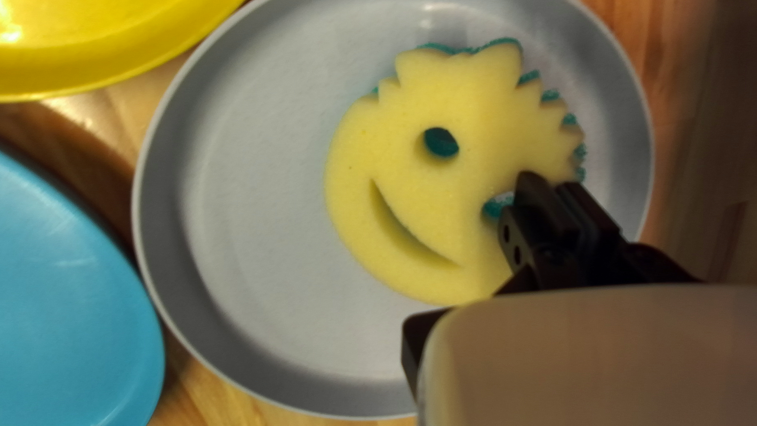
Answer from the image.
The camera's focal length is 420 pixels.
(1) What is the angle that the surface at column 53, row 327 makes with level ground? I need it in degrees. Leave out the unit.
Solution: 1
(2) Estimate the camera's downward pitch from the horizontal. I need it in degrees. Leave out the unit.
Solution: 61
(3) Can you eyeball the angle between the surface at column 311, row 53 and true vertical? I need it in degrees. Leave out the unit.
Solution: 89
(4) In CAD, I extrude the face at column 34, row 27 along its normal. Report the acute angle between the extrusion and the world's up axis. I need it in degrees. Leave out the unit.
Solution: 1
